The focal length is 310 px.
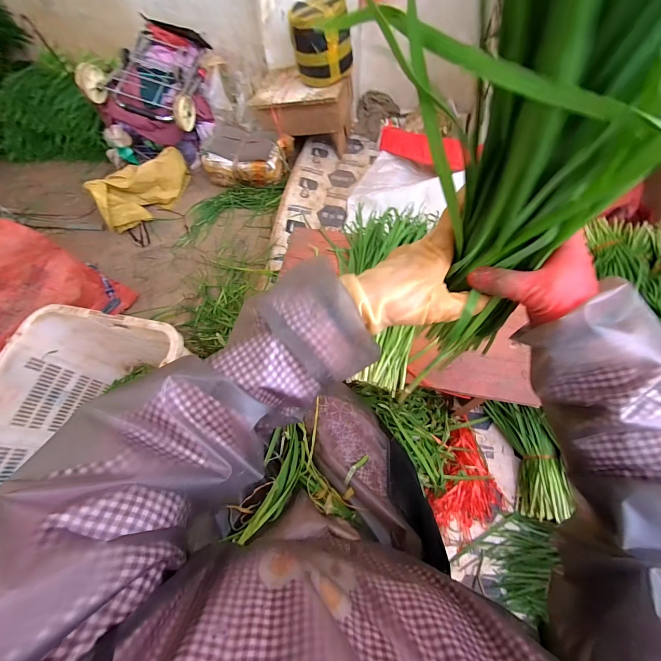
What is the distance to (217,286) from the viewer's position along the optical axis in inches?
49.47

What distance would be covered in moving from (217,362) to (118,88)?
5.701 ft

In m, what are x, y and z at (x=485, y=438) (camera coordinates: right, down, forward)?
(0.468, 0.325, 0.922)

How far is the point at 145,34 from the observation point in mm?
1435

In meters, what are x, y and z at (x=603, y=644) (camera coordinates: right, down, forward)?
(0.184, 0.211, 0.206)

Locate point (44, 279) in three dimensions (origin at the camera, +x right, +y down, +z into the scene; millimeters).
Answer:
(-988, -177, 1056)

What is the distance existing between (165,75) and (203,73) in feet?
0.582

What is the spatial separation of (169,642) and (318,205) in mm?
1370

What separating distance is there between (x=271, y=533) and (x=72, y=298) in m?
1.200

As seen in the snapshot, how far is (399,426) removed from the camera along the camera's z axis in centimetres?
76.6

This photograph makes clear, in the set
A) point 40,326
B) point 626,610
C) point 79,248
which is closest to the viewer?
point 626,610

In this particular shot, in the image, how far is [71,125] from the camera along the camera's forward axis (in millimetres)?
1542

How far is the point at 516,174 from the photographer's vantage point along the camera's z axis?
175 millimetres

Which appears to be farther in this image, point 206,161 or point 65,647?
point 206,161

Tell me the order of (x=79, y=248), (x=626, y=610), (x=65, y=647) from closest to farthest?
(x=65, y=647) → (x=626, y=610) → (x=79, y=248)

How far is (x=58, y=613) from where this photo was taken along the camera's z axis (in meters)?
0.151

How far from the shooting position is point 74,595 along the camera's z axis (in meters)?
0.157

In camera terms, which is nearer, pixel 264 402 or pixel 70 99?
pixel 264 402

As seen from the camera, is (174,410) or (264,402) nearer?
(174,410)

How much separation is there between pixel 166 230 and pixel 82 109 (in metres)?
0.822

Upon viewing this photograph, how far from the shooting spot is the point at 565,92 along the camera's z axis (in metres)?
0.132

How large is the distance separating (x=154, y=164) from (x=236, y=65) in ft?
2.253

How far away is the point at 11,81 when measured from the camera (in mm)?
1644
